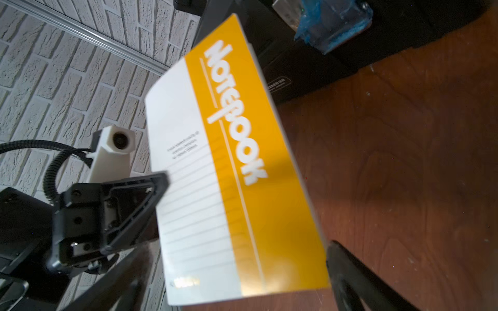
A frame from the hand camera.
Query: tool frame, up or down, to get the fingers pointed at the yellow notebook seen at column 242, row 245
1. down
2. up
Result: 1. down
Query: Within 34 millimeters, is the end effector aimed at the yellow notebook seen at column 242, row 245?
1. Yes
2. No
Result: 1. Yes
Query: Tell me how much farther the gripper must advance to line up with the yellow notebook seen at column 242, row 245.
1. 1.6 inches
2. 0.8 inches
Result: 2. 0.8 inches
